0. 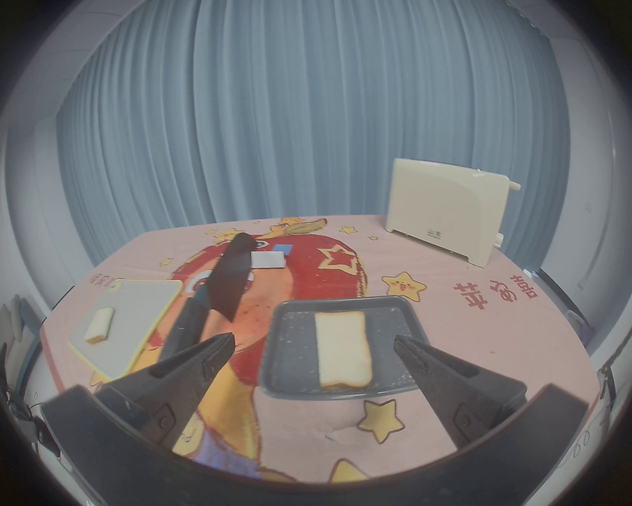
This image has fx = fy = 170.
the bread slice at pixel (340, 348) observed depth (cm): 14.2
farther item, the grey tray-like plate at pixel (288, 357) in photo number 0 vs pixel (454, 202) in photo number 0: pixel (454, 202) in photo number 0
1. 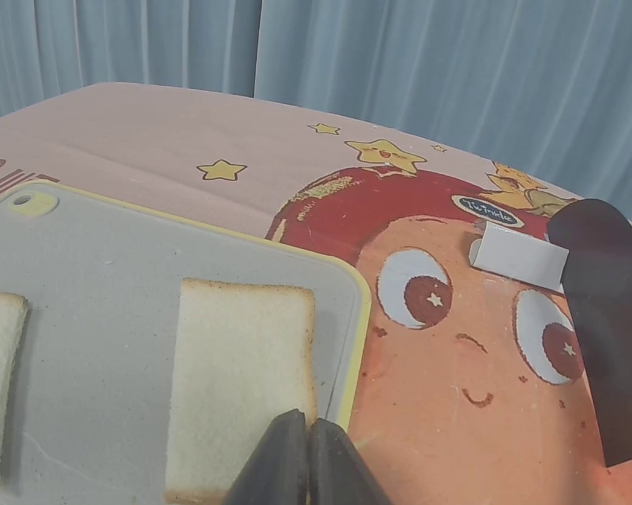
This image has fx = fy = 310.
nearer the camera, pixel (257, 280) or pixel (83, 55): pixel (257, 280)
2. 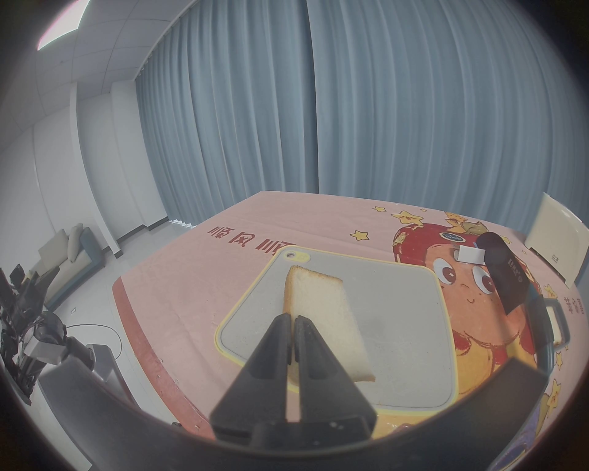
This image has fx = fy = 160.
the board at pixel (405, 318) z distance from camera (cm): 14.4
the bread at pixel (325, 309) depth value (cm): 10.2
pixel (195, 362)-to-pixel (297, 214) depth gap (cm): 28.3
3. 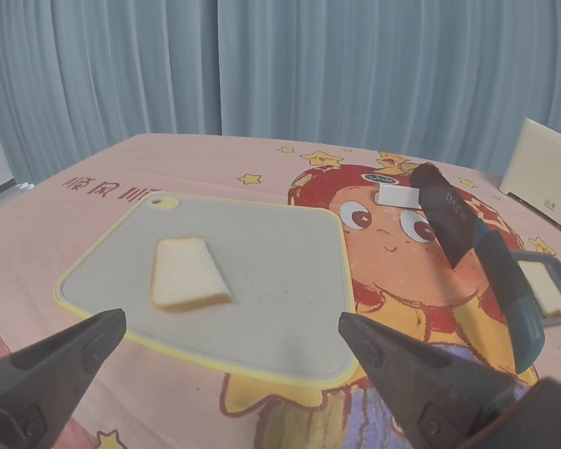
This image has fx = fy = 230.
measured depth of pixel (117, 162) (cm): 38.6
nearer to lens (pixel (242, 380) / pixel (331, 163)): pixel (242, 380)
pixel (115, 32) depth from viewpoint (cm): 74.6
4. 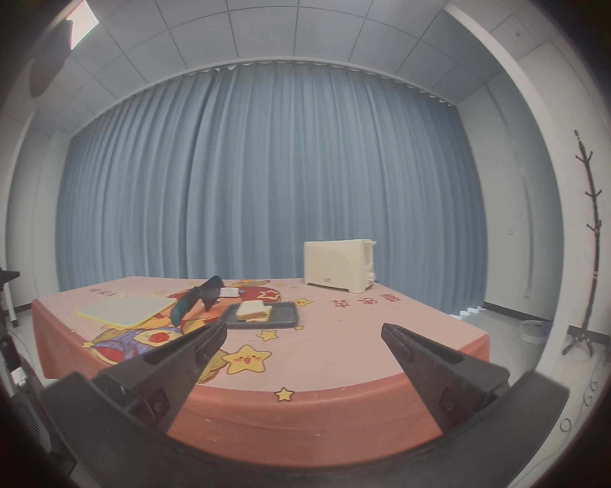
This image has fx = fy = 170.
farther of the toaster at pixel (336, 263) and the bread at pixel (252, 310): toaster
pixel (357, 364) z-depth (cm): 17.8
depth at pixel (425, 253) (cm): 127.4
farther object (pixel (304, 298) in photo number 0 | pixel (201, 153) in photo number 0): pixel (201, 153) in photo number 0
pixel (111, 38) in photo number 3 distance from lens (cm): 75.5
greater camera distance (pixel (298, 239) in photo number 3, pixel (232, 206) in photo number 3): pixel (232, 206) in photo number 3
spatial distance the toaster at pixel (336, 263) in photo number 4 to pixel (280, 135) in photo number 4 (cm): 118.6
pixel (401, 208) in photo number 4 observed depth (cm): 123.1
